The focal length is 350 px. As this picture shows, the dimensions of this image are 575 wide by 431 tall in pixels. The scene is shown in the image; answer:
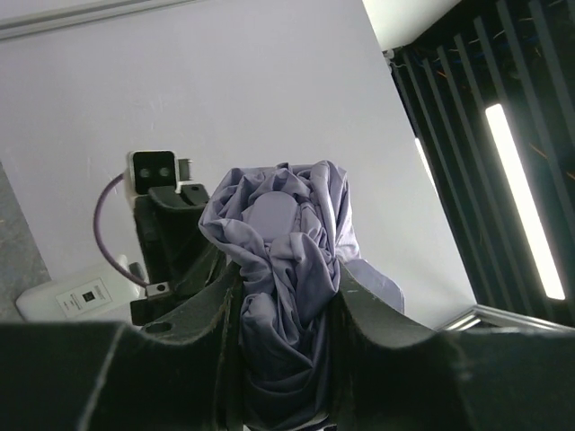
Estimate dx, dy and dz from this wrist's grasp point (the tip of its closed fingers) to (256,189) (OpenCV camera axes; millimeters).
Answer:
(-12, -30, -17)

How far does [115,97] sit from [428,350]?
0.885m

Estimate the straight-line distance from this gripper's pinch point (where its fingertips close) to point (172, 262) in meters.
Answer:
0.148

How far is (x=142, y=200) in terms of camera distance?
0.299m

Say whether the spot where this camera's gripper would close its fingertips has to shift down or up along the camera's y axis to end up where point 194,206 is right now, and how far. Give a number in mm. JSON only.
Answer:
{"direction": "up", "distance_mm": 27}

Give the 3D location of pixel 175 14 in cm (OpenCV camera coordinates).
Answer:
(-27.3, -47.0, 81.2)

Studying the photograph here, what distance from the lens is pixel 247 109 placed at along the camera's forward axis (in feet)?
2.777

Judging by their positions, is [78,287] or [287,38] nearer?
[78,287]

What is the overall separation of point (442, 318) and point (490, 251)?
1797mm

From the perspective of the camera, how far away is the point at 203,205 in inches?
11.39

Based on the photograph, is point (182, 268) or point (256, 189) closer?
point (256, 189)

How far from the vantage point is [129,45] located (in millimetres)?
784

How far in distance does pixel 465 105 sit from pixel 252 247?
250.4 cm

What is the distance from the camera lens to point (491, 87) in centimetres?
208.1

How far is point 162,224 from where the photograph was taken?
28.0cm

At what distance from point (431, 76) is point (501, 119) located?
0.604m

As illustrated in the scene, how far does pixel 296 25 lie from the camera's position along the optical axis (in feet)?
2.918

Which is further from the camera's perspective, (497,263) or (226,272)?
(497,263)

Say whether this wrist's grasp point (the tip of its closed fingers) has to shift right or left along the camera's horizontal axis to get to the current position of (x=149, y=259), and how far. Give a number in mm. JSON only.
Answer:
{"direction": "left", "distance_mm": 113}

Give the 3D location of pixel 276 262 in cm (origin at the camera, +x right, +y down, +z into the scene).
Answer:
(-0.5, 1.4, 10.8)

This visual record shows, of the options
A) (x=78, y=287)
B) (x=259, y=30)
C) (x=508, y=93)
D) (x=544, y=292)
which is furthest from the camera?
(x=544, y=292)

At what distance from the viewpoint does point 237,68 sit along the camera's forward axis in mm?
846

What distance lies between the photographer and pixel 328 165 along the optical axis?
0.138 meters

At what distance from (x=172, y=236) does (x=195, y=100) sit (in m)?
0.628

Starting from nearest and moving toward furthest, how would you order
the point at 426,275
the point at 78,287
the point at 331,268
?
1. the point at 331,268
2. the point at 78,287
3. the point at 426,275

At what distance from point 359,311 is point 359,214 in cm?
83.9

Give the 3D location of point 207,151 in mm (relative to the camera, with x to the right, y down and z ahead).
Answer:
(-197, -152, 817)
